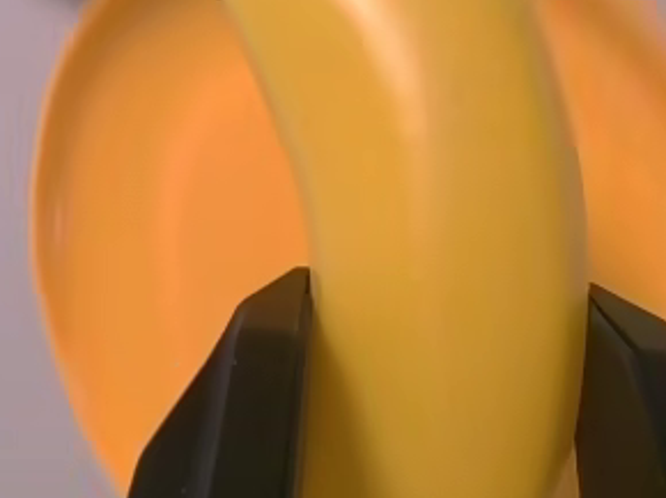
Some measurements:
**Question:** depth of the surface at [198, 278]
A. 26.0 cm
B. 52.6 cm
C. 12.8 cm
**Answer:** A.

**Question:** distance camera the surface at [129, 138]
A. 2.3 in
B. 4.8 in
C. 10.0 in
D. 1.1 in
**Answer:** C.

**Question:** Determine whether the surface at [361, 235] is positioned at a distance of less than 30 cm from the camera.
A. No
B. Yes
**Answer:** B.

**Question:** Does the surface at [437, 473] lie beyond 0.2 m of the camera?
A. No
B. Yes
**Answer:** A.

